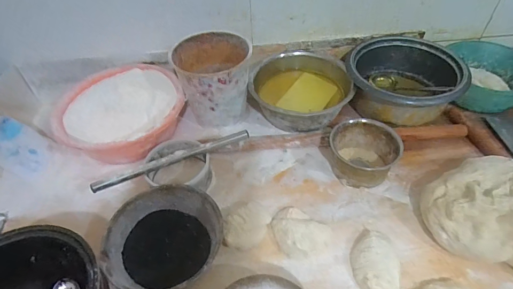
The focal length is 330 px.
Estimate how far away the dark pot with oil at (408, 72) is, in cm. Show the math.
Opposite edges: (347, 72), (470, 72)
Real size ≈ 28.5 cm
Size in pixels = 470 − 347 = 123 px
Distance = focal length × real size ÷ size in pixels = 330 × 28.5 ÷ 123 = 76.5 cm
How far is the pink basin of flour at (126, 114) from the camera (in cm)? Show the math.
Opposite edges: (52, 114), (180, 113)
Real size ≈ 28.8 cm
Size in pixels = √((180 − 52)² + (114 − 113)²) = 128 px
Distance = focal length × real size ÷ size in pixels = 330 × 28.8 ÷ 128 = 74.2 cm
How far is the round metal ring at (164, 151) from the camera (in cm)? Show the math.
Opposite edges: (144, 176), (212, 175)
Real size ≈ 13.7 cm
Size in pixels = √((212 − 144)² + (176 − 175)²) = 68 px
Distance = focal length × real size ÷ size in pixels = 330 × 13.7 ÷ 68 = 66.5 cm
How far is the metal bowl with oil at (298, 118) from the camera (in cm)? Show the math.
Opposite edges: (248, 89), (355, 89)
Real size ≈ 25.1 cm
Size in pixels = 355 − 248 = 107 px
Distance = focal length × real size ÷ size in pixels = 330 × 25.1 ÷ 107 = 77.4 cm
